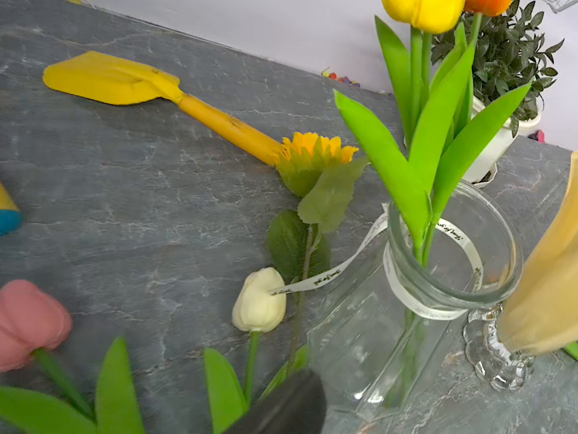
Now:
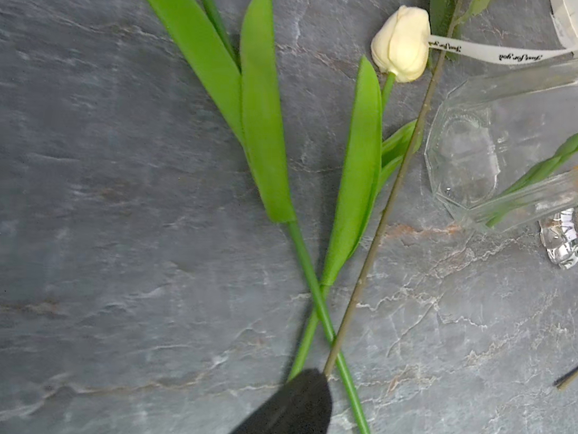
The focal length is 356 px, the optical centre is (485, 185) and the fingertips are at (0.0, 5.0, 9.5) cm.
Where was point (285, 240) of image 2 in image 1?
out of view
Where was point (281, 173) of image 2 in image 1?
out of view
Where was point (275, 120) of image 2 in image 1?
out of view
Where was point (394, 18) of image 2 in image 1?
[243, 289]
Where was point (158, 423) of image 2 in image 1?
out of view
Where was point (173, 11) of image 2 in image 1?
[27, 416]
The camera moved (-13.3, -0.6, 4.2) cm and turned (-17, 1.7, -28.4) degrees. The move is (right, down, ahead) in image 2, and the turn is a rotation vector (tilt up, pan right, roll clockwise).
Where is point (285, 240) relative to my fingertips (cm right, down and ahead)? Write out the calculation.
In image 1: out of view, so can't triangulate
Estimated depth ≈ 18.5 cm
Right of the camera ≈ -10.4 cm
Down from the camera ≈ 2.7 cm
From the fingertips = (right, down, depth) − fingertips = (-10.4, 2.7, 18.5) − (0.0, 5.0, 9.5) = (-10.4, -2.3, 9.0) cm
Would closing now pinch that exact spot? no
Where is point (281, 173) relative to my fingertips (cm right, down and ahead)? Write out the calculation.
In image 1: out of view, so can't triangulate
Estimated depth ≈ 17.2 cm
Right of the camera = (x − centre x) × depth / focal length = (281 − 485) × 17.2 / 356 = -9.9 cm
Down from the camera = (y − centre y) × depth / focal length = (173 − 185) × 17.2 / 356 = -0.6 cm
From the fingertips = (right, down, depth) − fingertips = (-9.9, -0.6, 17.2) − (0.0, 5.0, 9.5) = (-9.9, -5.6, 7.7) cm
Would closing now pinch that exact spot? no
